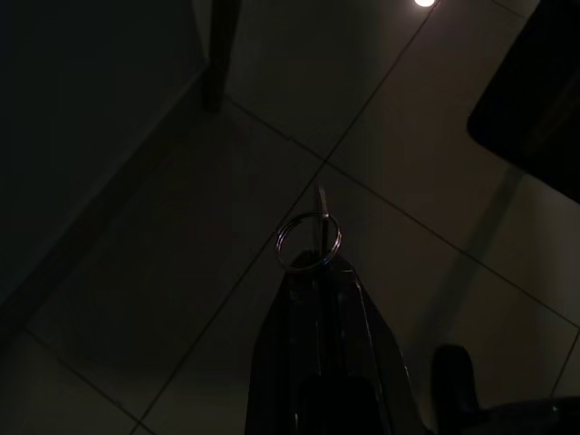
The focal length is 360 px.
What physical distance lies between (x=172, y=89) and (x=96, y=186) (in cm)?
20.2

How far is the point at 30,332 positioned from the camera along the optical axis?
0.601 meters

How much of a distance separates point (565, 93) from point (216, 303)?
686 mm

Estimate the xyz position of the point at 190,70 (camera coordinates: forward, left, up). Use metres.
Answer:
(0.619, 0.173, 0.255)

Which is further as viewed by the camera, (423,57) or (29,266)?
(423,57)

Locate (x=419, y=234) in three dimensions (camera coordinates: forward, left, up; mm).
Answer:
(695, -247, -32)

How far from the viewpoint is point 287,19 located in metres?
0.808

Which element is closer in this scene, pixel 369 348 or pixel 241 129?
pixel 369 348

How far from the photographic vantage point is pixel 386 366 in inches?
2.80

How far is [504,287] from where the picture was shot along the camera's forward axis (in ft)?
2.248

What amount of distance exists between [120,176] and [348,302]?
0.618 metres

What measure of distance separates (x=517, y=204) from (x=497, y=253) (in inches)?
4.64

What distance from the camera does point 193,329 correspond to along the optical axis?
0.621 meters

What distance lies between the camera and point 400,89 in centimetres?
78.3

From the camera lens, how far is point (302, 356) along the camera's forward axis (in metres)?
0.068

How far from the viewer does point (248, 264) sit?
0.655 metres

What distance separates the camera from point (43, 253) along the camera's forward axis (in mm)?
533

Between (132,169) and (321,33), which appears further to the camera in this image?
(321,33)

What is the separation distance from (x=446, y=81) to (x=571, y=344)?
1.921 ft

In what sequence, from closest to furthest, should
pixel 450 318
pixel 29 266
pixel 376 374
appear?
pixel 376 374 → pixel 29 266 → pixel 450 318

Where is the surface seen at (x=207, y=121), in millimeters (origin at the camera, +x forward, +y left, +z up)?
(730, 170, 194)

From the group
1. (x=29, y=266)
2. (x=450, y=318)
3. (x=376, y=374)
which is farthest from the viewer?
(x=450, y=318)

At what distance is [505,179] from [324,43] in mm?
485
